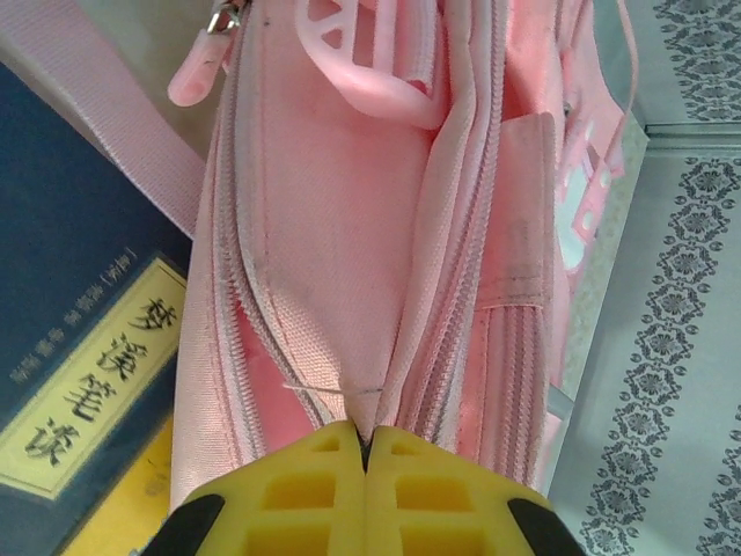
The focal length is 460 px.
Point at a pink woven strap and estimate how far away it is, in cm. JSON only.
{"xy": [52, 35], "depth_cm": 14.6}
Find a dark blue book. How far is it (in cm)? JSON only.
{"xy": [94, 261], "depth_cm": 16.1}
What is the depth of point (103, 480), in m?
0.175
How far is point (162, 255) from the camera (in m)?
0.177
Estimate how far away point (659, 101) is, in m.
0.591
